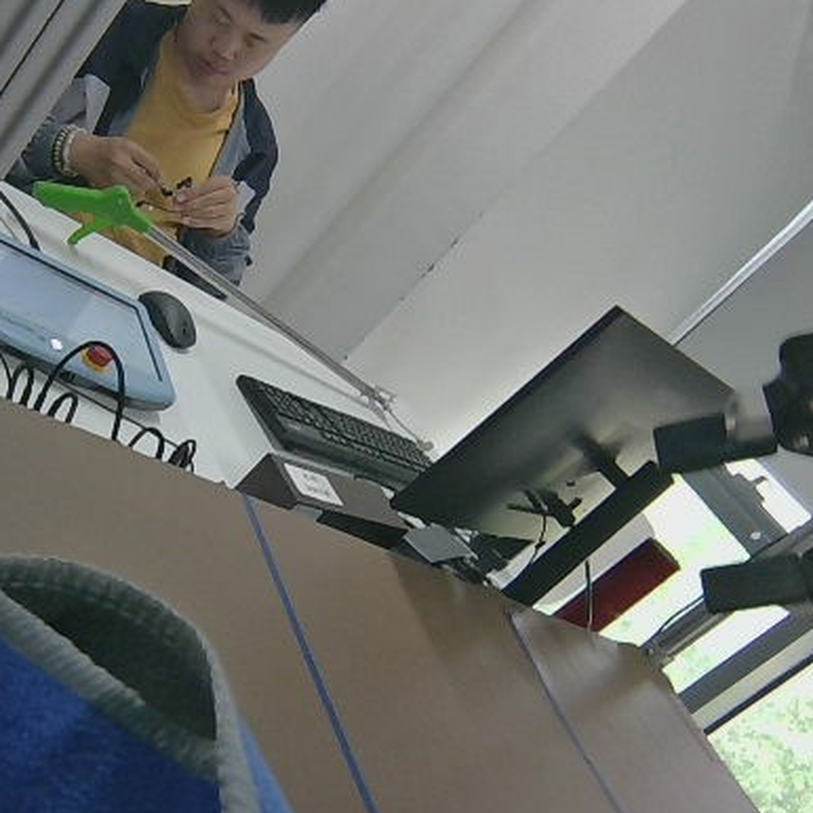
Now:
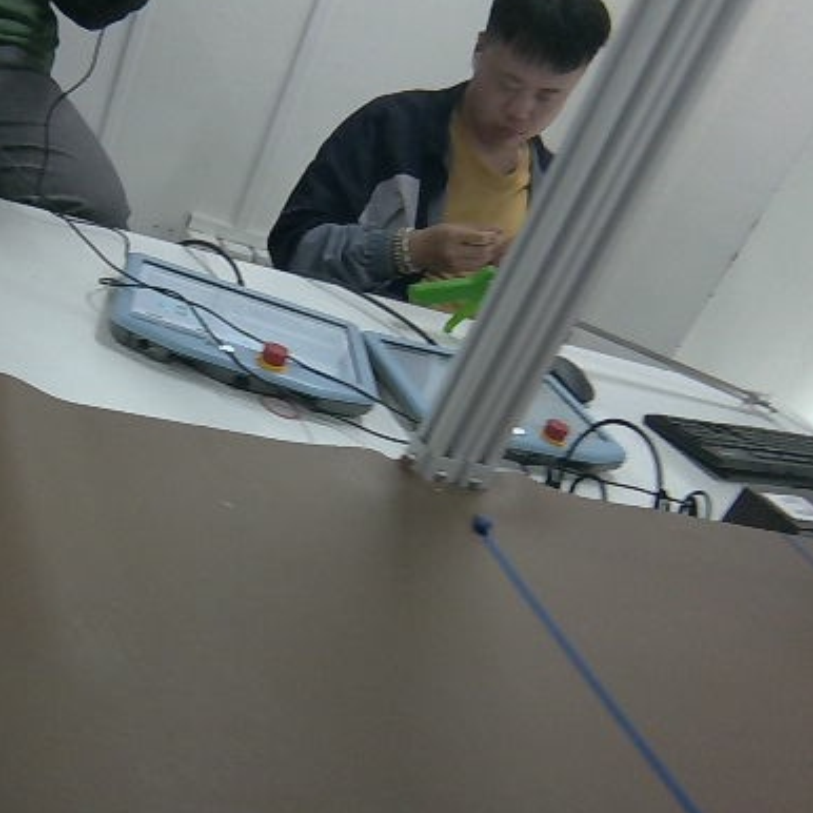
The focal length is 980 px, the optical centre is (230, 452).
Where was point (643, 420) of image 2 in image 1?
[235, 379]
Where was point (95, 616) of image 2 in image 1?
out of view
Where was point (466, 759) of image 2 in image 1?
out of view
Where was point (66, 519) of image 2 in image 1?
out of view
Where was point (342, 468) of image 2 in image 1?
out of view
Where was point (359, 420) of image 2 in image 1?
out of view
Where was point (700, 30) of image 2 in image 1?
out of view
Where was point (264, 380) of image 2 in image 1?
out of view
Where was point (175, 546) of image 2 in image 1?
out of view
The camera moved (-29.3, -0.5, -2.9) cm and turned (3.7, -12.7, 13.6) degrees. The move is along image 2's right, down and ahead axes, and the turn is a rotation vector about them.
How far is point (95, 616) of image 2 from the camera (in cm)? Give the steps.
In image 1: out of view, so can't triangulate
Estimated depth ≈ 49.0 cm
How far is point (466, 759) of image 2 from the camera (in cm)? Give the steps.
In image 1: out of view, so can't triangulate
Estimated depth ≈ 49.7 cm
